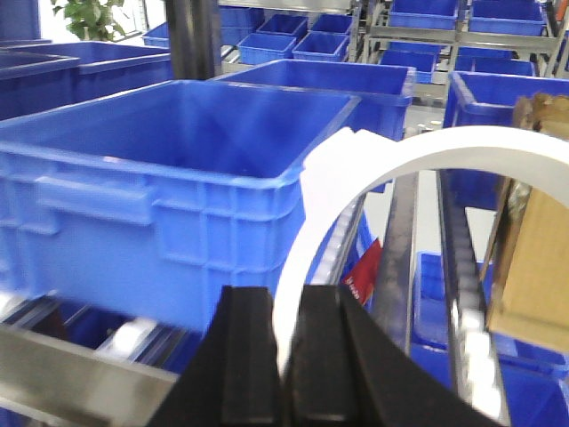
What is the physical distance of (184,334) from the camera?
0.481 meters

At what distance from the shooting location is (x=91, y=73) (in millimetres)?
837

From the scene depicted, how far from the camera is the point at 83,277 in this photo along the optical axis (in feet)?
1.381

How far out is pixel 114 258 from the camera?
1.305 feet

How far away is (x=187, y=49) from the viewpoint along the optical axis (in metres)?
1.013

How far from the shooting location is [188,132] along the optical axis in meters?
0.781

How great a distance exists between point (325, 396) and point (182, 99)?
0.738 meters

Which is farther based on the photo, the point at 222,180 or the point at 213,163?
the point at 213,163

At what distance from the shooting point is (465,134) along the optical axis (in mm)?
111

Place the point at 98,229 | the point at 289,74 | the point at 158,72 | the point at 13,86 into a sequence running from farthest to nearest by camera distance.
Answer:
1. the point at 289,74
2. the point at 158,72
3. the point at 13,86
4. the point at 98,229

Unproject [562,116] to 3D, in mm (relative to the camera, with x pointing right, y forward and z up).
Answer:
(367, 585, 111)

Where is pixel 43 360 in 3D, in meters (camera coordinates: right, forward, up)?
(-0.201, 0.371, -0.133)

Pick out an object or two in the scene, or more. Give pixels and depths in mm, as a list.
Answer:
- blue bin (161, 197): 352 mm

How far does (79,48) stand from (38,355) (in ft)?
3.620

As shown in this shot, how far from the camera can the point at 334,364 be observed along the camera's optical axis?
0.087m

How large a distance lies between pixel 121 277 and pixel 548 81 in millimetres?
1002

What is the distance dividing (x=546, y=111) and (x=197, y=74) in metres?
0.729

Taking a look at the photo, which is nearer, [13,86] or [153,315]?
[153,315]
